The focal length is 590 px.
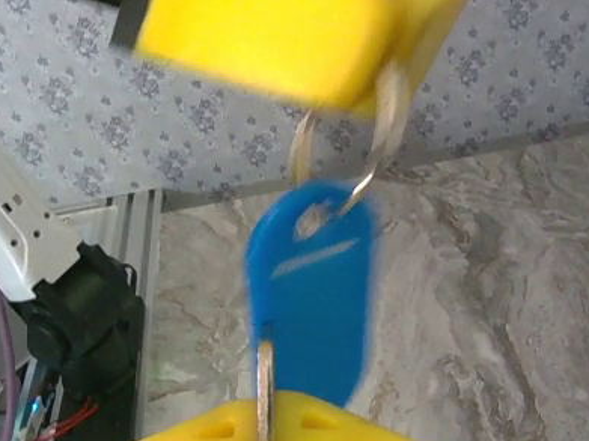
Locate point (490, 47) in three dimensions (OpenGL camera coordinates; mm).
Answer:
(248, 221, -755)

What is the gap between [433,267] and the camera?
0.63 meters

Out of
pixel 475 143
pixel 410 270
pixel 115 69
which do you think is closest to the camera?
pixel 410 270

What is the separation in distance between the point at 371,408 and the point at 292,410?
44.6cm

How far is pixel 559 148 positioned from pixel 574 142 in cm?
2.3

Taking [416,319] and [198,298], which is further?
[198,298]

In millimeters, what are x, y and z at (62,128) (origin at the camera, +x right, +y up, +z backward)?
(-299, 118, -737)

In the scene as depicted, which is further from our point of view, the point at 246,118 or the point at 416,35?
the point at 246,118

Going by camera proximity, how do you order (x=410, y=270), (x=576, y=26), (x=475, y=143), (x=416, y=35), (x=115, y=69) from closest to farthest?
(x=416, y=35), (x=410, y=270), (x=115, y=69), (x=576, y=26), (x=475, y=143)

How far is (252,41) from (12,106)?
0.73 metres

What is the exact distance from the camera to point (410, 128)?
81.3 centimetres

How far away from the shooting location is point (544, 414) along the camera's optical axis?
0.48 m

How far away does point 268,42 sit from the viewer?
3.06 inches

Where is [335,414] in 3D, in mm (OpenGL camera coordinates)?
(5, -27, -82)

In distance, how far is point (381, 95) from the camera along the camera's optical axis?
77mm

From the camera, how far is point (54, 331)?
457 mm

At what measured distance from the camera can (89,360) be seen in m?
0.50

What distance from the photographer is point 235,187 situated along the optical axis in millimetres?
831

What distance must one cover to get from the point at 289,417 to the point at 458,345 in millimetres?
494

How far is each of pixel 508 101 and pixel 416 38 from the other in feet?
2.61

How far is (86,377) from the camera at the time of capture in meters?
0.51

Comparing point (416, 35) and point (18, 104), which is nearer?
point (416, 35)

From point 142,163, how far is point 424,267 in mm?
396
